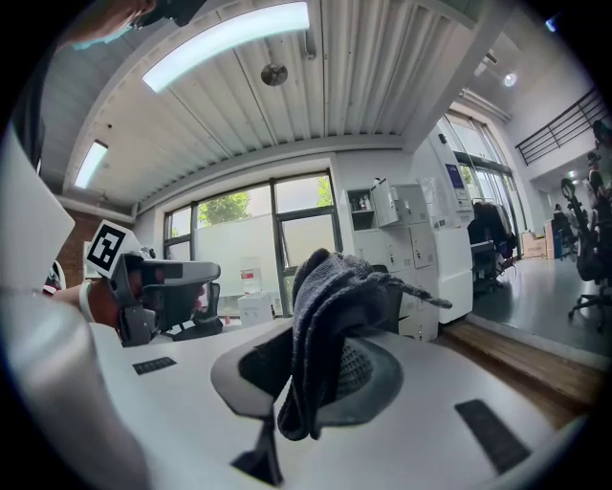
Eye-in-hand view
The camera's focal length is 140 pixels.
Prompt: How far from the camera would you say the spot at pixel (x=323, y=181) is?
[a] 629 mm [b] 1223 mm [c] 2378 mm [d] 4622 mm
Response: c

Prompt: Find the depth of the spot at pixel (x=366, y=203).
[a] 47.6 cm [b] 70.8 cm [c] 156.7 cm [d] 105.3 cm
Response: c

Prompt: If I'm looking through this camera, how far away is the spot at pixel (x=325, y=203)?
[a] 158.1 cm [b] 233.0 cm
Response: b

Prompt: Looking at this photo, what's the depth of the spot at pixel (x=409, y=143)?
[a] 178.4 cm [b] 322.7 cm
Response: a

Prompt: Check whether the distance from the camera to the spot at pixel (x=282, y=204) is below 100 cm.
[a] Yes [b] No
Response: b

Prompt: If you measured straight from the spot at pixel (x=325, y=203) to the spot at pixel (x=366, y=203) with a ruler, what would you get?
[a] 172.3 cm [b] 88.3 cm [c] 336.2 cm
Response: b

